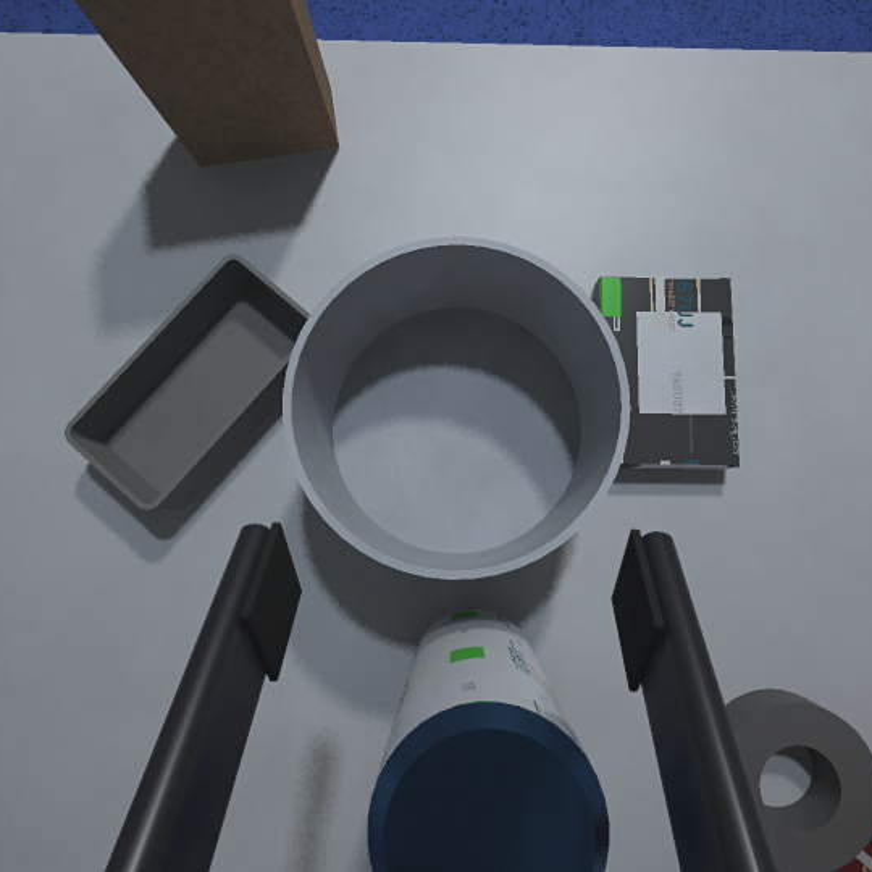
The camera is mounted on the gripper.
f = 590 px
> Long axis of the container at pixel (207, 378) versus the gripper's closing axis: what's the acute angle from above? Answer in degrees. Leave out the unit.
51
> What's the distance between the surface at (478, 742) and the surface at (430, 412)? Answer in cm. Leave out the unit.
15.7
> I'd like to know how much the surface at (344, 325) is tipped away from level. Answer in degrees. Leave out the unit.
90
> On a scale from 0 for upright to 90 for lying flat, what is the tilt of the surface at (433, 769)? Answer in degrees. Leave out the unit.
90
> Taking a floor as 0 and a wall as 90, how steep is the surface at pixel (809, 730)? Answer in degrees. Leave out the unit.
0
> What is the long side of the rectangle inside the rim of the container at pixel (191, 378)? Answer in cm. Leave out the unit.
10.2
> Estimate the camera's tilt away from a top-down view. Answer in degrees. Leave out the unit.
7
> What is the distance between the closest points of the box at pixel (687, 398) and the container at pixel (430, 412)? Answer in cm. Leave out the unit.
0.5
